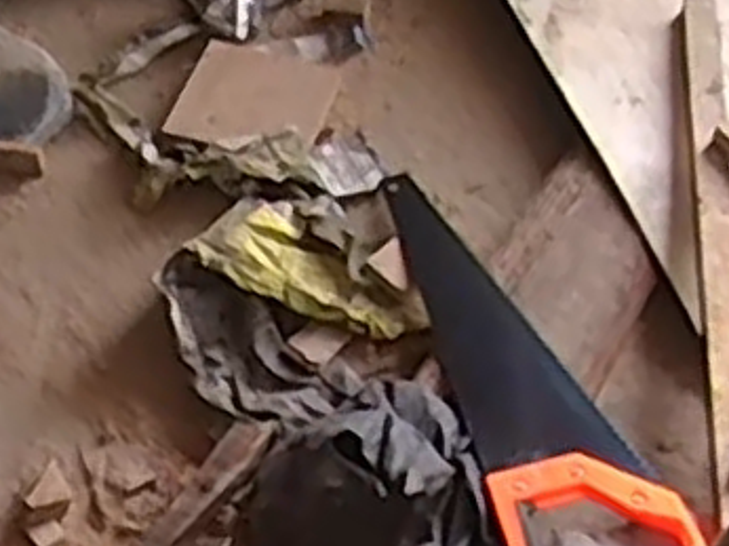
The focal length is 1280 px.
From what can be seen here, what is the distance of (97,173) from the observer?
41.84 inches

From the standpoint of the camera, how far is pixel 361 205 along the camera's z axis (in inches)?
40.93

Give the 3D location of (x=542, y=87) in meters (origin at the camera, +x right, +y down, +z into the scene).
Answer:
(0.153, -0.159, 1.088)

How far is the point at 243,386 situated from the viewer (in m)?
0.942

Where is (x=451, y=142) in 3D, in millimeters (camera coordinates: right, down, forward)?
(74, -110, 1075)

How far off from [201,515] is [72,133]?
1.242 feet

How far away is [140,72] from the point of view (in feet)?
3.677

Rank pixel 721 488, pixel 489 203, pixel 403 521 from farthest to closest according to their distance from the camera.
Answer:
pixel 489 203 > pixel 721 488 > pixel 403 521

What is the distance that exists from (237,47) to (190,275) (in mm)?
264

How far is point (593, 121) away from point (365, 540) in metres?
0.468

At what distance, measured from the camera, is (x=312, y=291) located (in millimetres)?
969

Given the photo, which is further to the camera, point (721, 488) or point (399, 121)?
point (399, 121)

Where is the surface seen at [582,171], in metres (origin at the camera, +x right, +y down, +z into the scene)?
(0.178, -0.083, 1.042)

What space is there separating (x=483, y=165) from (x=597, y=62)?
144mm

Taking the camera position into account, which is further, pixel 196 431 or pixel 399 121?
pixel 399 121

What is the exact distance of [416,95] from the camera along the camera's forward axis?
111.1 centimetres

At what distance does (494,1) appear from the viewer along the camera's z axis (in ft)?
3.763

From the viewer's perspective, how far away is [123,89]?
3.627ft

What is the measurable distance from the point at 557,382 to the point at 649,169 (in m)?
0.223

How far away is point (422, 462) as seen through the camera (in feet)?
2.537

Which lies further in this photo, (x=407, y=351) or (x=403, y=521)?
(x=407, y=351)

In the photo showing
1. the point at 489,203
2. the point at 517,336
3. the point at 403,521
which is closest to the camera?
the point at 403,521

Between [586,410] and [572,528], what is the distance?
80 mm
